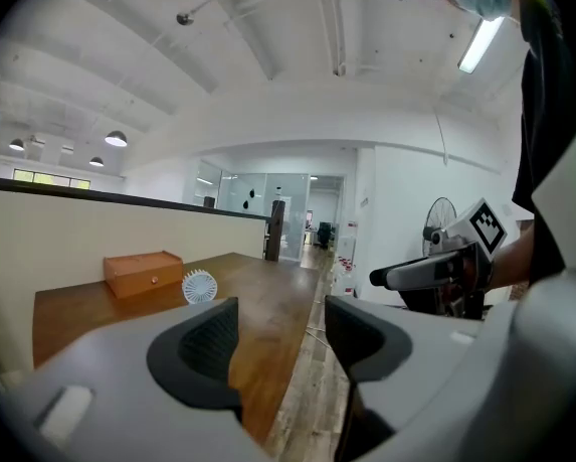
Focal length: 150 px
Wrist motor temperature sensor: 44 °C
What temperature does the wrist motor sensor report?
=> The wrist motor sensor reports a temperature of 44 °C.
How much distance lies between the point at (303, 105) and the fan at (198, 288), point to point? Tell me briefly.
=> Somewhere around 2.71 meters.
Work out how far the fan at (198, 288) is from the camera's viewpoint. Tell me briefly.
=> It's 0.28 meters away.
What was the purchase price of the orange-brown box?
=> The price of the box cannot be determined from the photo.
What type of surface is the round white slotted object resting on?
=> A brown wooden tabletop
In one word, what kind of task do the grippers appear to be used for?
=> Manipulation
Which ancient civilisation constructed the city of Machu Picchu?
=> Machu Picchu was constructed by the Inca civilisation.
